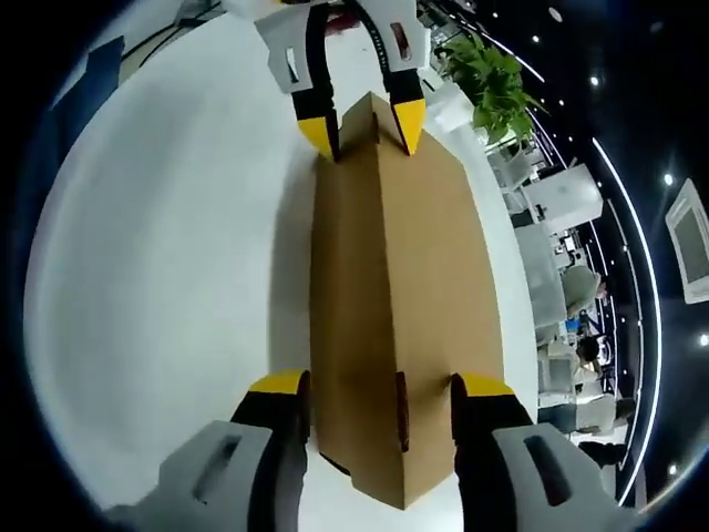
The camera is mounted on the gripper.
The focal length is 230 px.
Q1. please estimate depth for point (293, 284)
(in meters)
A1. 0.178 m

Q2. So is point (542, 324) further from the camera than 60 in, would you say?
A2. No

